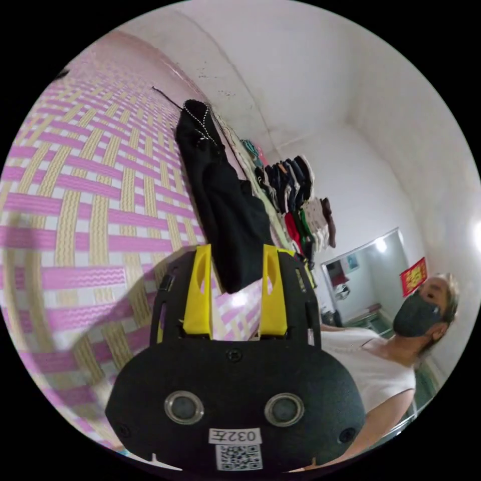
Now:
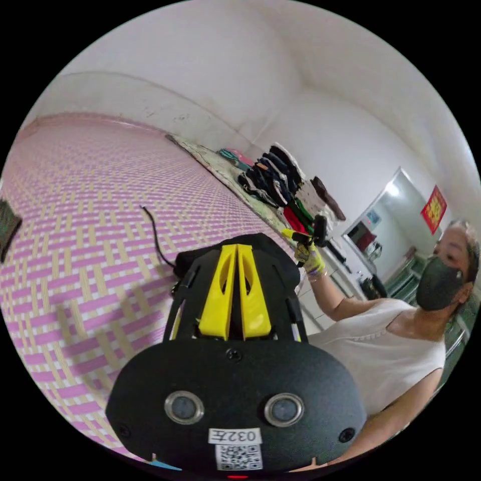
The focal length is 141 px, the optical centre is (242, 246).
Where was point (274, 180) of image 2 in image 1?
[288, 185]
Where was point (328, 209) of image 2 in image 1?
[326, 230]
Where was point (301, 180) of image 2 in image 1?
[310, 197]
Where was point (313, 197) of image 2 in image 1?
[318, 214]
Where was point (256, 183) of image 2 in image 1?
[271, 180]
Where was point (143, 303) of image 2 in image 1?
[148, 203]
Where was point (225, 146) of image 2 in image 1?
[252, 138]
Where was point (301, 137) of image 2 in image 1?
[322, 163]
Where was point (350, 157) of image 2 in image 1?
[357, 199]
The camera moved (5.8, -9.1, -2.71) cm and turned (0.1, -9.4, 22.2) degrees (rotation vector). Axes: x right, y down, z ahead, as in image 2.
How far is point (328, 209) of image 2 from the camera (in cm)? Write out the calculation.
In image 1: (326, 230)
Lens distortion: too large to triangulate
Depth ≈ 69.9 cm
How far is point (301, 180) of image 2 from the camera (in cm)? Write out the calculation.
In image 1: (310, 197)
Lens distortion: too large to triangulate
Depth ≈ 98.2 cm
